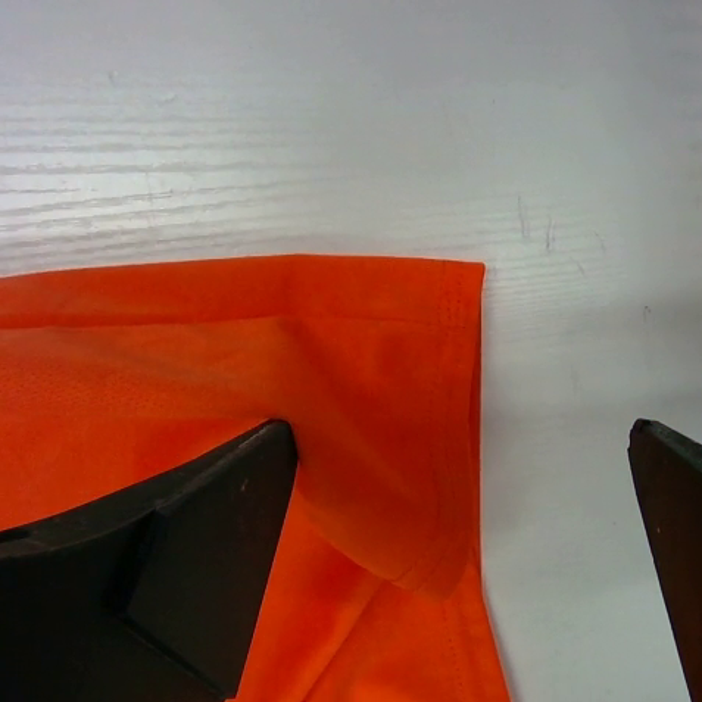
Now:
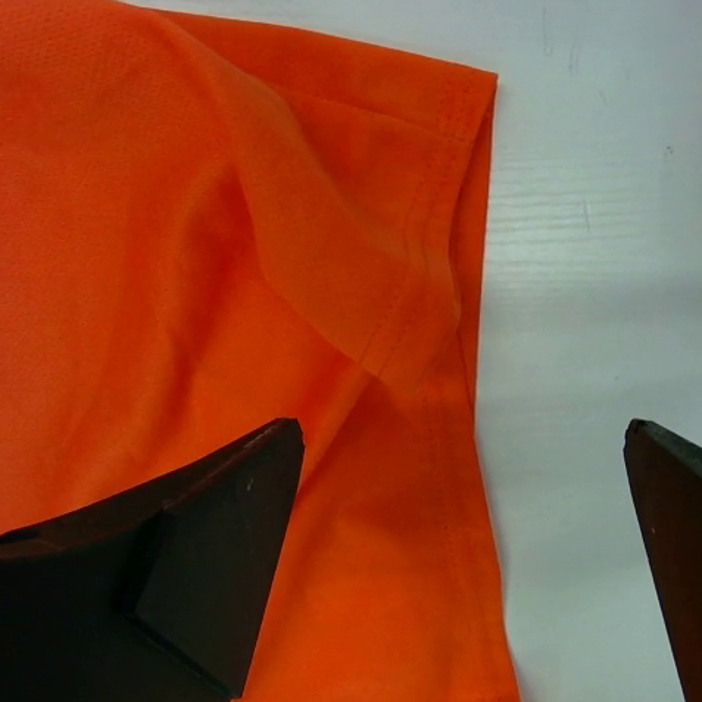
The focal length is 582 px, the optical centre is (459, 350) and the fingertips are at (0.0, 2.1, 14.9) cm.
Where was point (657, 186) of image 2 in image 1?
[638, 343]
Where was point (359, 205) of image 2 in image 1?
[381, 416]
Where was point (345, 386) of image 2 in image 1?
[362, 580]
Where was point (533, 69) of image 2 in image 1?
[514, 254]
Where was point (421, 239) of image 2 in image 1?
[440, 437]
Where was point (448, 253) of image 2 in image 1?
[468, 445]
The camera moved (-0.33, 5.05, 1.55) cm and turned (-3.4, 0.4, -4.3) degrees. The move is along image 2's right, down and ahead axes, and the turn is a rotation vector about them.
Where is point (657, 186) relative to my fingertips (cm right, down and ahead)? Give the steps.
In image 1: (638, 343)
Lens distortion: small
With the camera's turn undone = (638, 343) rotated by (3.4, -0.4, 4.3) degrees = (635, 322)
Disparity in y = 322 - 186 = 136 px
Pixels from centre = 322 - 350 = -28 px
Depth = (focal length × move down - pixels from centre × move ahead) / disparity = (582 × 5.05 - (-28) × 1.55) / 136 = (2939.1 - (-43.4)) / 136 = 2982.5 / 136 = 21.9 cm
Right of the camera = (x - centre x) × depth / focal length = (657 - 459) × 21.9 / 582 = 7.5 cm
Down from the camera = (y - centre y) × depth / focal length = (186 - 350) × 21.9 / 582 = -6.2 cm
From the fingertips = (right, down, depth) - fingertips = (7.5, -6.2, 21.9) - (0.0, 2.1, 14.9) = (7.5, -8.3, 7.0) cm
Between the fingers? no
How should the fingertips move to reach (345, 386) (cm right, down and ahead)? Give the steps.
In image 1: (362, 580)
Lens distortion: small
With the camera's turn undone = (362, 580) rotated by (3.4, -0.4, 4.3) degrees = (345, 533)
Disparity in y = 533 - 386 = 147 px
Pixels from centre = 533 - 350 = 183 px
Depth = (focal length × move down - pixels from centre × move ahead) / disparity = (582 × 5.05 - 183 × 1.55) / 147 = (2939.1 - 283.65) / 147 = 2655.45 / 147 = 18.1 cm
Right of the camera = (x - centre x) × depth / focal length = (345 - 459) × 18.1 / 582 = -3.5 cm
Down from the camera = (y - centre y) × depth / focal length = (386 - 350) × 18.1 / 582 = 1.1 cm
From the fingertips = (right, down, depth) - fingertips = (-3.5, 1.1, 18.1) - (0.0, 2.1, 14.9) = (-3.5, -1.0, 3.2) cm
Between the fingers? no
